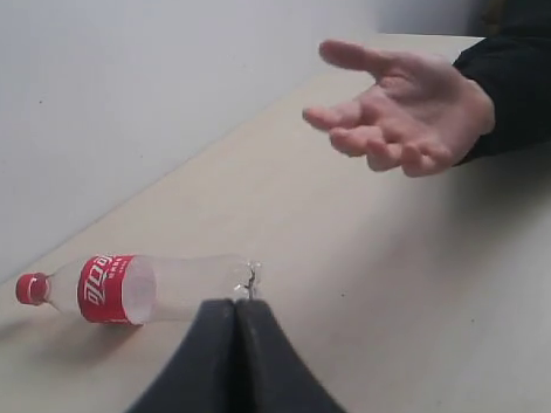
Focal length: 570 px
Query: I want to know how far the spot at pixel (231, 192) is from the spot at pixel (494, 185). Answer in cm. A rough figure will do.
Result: about 29cm
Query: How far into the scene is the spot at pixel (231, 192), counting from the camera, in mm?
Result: about 698mm
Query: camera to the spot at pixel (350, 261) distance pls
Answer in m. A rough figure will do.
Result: about 0.55m
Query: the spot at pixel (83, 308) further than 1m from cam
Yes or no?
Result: no
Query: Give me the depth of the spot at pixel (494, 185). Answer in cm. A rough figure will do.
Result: about 61cm
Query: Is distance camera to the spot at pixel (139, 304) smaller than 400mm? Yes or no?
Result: no
